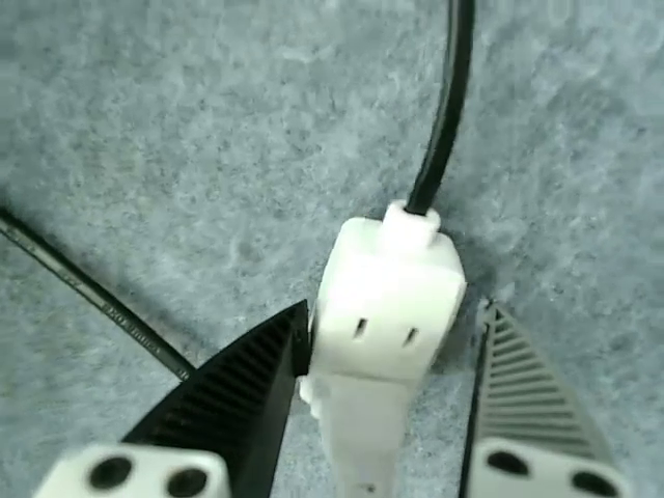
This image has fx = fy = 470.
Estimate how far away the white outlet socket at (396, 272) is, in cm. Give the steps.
True size ≈ 4.0 cm
Edges: (368, 375), (412, 215)
Apparent size = √((412 − 368)² + (375 − 215)²) = 166 px
Distance from the camera = focal length × true size / apparent size = 470 × 4.0 / 166 = 11.3 cm
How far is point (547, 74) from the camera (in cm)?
10.5
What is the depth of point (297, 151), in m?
0.114
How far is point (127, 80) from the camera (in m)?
0.108
